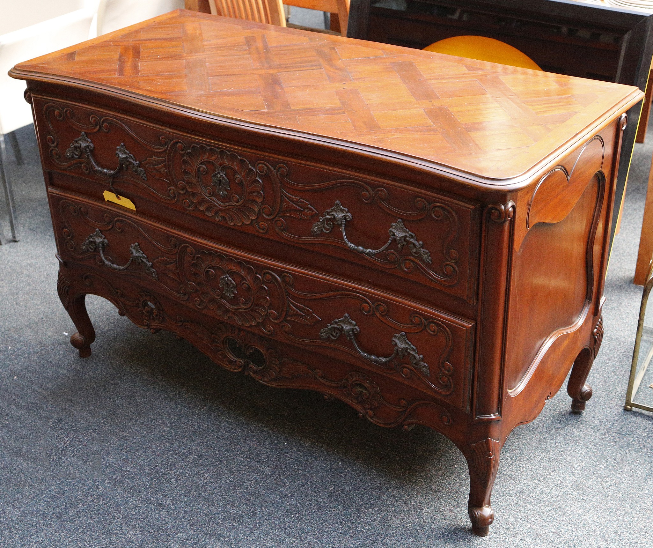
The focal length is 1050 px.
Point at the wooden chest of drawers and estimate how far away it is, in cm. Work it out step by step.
Position in the image: (340, 217)
Edge pixels: (38, 125), (601, 294)
Span in pixels = sqrt((601 - 38)**2 + (294 - 125)**2) = 588 px
Real span ~ 138.7 cm
Depth = focal length * real span / span in pixels = 1050 * 138.7 / 588 = 247.7 cm
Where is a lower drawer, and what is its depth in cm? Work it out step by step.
Position in the image: (267, 296)
Edge pixels: (55, 225), (469, 368)
Span in pixels = sqrt((469 - 55)**2 + (368 - 225)**2) = 438 px
Real span ~ 107.1 cm
Depth = focal length * real span / span in pixels = 1050 * 107.1 / 438 = 256.7 cm
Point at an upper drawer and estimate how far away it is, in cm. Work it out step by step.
Position in the image: (267, 198)
Edge pixels: (39, 132), (477, 256)
Span in pixels = sqrt((477 - 39)**2 + (256 - 132)**2) = 455 px
Real span ~ 105.4 cm
Depth = focal length * real span / span in pixels = 1050 * 105.4 / 455 = 243.2 cm
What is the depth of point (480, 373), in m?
2.310
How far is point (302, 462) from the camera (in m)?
2.754
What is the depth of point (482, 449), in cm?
240.1
